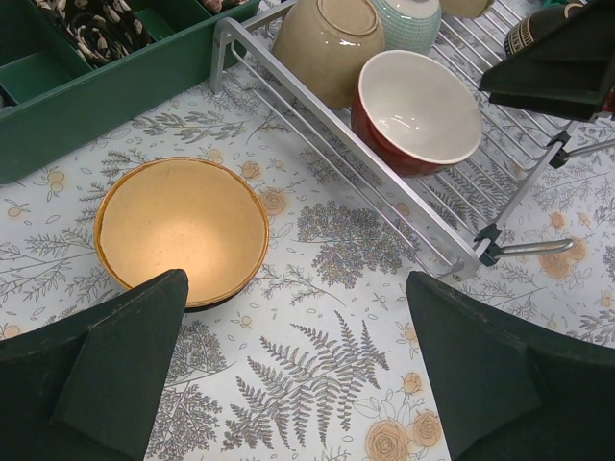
Input: From where the camera stands, is the red bowl at (417,115) or the dish rack closer?
Output: Of the red bowl at (417,115) and the dish rack, the shallower in depth is the red bowl.
Input: teleop here, will the red bowl at (417,115) fit between the pads at 0.05 m open? Return a boolean.
Output: False
Input: Compute the norm of the vector from the red bowl at (417,115) to the dish rack at (452,213). (in m)
Output: The distance separating the red bowl at (417,115) and the dish rack at (452,213) is roughly 0.123 m.
Input: The beige flower-embossed bowl at (184,213) is how far from the camera? (in m)
Output: The beige flower-embossed bowl at (184,213) lies at roughly 0.306 m from the camera.
